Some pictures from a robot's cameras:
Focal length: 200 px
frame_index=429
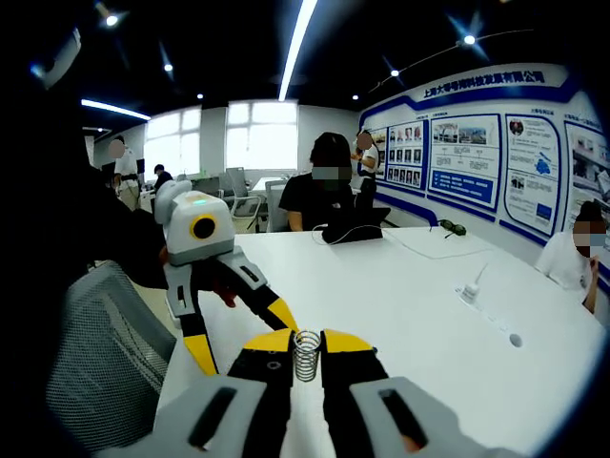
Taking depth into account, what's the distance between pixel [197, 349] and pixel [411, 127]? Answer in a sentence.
A string stretched from pixel [197, 349] to pixel [411, 127] would measure 3.53 meters.

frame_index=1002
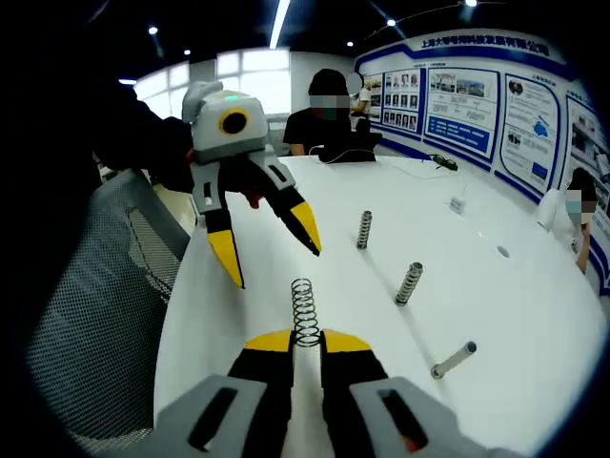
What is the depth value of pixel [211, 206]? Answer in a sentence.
Along the camera's viewing axis, pixel [211, 206] is 0.16 meters out.

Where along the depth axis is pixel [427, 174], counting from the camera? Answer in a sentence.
The camera sees pixel [427, 174] at a depth of 0.64 meters.

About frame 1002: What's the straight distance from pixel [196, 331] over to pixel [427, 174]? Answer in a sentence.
The direct distance between pixel [196, 331] and pixel [427, 174] works out to 0.81 meters.

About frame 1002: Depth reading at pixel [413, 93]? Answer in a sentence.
The depth of pixel [413, 93] is 2.15 meters.

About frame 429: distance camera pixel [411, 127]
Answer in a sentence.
Pixel [411, 127] appears at a camera distance of 2.58 meters.

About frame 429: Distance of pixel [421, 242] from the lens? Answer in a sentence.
Pixel [421, 242] appears at a camera distance of 0.67 meters.

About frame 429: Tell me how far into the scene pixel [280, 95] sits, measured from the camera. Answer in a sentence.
The distance from the camera to pixel [280, 95] is 3.49 meters.

